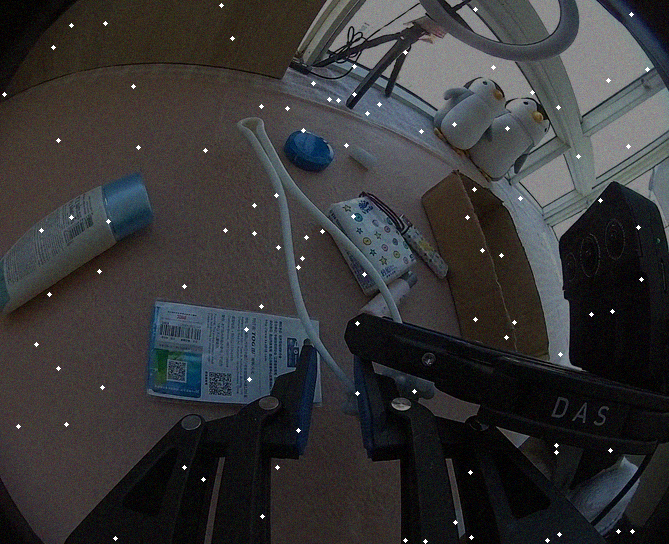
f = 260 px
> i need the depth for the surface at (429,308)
26.0 centimeters
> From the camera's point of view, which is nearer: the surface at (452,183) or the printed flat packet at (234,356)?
The printed flat packet at (234,356)
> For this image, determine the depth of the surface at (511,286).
36.1 centimeters
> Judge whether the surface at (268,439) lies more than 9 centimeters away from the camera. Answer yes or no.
No
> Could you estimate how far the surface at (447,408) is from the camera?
22.1 centimeters
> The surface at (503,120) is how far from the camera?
47.9 centimeters
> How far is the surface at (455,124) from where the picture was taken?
48.2 centimeters
